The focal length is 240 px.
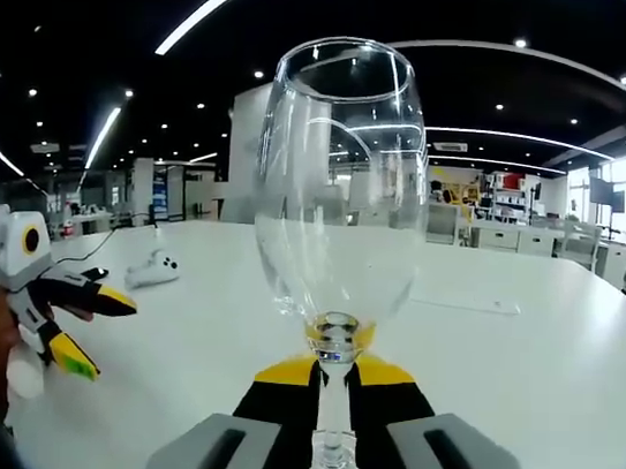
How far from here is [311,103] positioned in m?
0.07

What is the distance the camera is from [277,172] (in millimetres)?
79

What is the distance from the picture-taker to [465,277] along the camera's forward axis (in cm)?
52.7

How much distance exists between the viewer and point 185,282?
482 millimetres

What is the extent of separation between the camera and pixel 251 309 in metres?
0.38

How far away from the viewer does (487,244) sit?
6.249 ft

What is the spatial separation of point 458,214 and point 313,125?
233.6cm

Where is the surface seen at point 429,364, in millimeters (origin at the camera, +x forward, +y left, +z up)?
(228, -131, -150)

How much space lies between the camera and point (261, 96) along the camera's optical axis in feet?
8.91

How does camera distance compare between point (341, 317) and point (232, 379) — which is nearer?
point (341, 317)

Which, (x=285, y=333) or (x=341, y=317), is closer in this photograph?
(x=341, y=317)

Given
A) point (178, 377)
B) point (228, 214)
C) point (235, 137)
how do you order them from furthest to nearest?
1. point (235, 137)
2. point (228, 214)
3. point (178, 377)

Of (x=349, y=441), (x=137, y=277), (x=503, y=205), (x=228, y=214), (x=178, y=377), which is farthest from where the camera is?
(x=503, y=205)

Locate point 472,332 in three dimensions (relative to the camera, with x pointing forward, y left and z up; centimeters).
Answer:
(27.9, -22.9, -14.3)

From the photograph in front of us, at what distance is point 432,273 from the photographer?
0.57m

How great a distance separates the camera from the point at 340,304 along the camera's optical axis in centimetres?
8.4

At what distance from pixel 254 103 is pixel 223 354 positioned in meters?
3.19

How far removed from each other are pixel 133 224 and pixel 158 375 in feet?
22.41

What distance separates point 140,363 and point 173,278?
12.01 inches

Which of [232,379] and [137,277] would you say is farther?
[137,277]

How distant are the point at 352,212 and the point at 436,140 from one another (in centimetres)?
583.6

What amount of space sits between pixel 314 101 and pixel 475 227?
99.87 inches

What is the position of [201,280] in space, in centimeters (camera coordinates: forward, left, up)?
(50.4, 25.4, -10.2)
